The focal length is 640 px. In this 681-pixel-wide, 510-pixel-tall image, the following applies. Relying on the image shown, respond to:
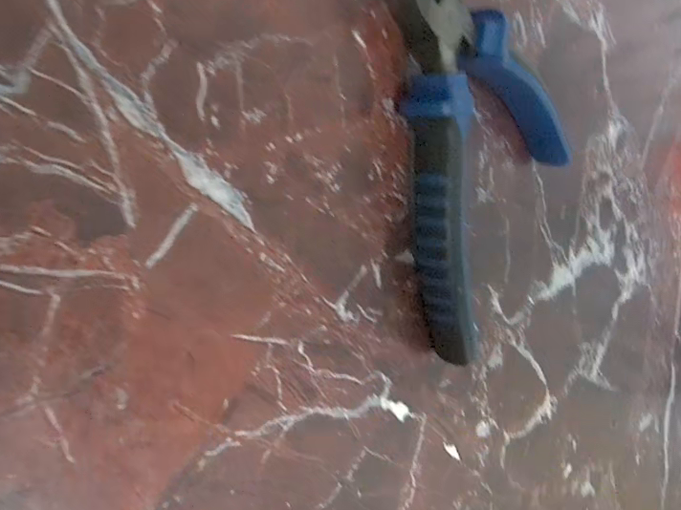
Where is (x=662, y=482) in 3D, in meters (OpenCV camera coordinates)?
(0.244, 0.165, 0.586)

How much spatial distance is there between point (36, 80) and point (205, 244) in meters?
0.06

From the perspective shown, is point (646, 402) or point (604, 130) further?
point (646, 402)

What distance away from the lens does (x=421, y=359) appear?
27.8 centimetres

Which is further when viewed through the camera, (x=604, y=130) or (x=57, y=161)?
(x=604, y=130)

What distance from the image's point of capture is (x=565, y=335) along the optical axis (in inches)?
15.75

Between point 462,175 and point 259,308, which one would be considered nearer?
point 259,308

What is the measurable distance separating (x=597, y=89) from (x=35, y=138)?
13.76 inches

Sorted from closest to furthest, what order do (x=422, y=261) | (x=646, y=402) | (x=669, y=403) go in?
(x=422, y=261), (x=646, y=402), (x=669, y=403)

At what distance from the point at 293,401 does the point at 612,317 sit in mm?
305

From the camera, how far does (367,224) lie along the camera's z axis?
0.784ft

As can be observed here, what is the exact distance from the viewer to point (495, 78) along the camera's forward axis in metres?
0.28

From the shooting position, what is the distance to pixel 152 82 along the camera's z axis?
6.23 inches

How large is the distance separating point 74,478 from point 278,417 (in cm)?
7.4

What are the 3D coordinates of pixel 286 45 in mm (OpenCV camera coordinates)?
(-17, -61, 196)

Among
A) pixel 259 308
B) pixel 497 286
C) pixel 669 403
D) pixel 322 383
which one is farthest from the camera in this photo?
pixel 669 403

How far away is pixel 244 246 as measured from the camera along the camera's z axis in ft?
0.63

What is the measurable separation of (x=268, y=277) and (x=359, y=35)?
8.6cm

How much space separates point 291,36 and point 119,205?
7.9 cm

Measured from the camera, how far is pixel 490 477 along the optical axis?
0.34 metres

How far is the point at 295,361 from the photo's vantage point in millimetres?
215

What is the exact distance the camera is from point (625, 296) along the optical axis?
0.47 metres

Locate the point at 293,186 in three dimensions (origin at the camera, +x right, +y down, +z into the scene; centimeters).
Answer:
(-1.6, -2.1, 20.5)
